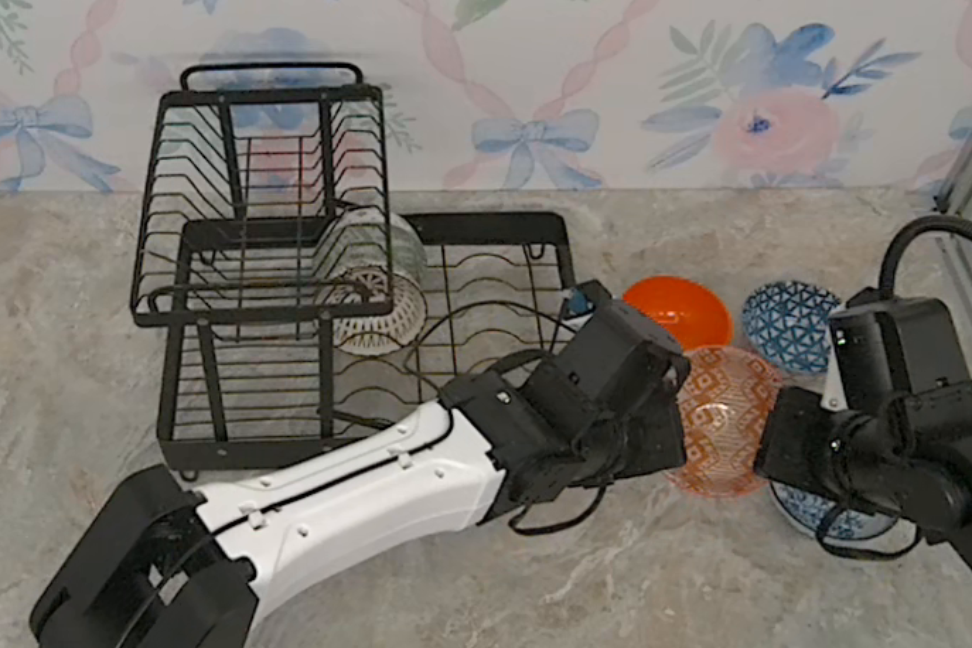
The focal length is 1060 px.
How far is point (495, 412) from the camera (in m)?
0.628
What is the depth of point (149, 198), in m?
0.896
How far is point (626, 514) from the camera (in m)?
0.977
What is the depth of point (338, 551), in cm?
53.4
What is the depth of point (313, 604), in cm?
92.6
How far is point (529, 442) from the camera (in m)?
0.613
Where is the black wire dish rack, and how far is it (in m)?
(304, 313), 0.813 m
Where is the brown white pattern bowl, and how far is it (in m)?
(378, 336), 1.085 m
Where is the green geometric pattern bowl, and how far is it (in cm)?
(398, 244), 110.4 cm
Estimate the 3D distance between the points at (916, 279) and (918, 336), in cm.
62.3
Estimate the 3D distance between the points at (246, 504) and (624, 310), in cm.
28.5
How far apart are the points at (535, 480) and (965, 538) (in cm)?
22.7
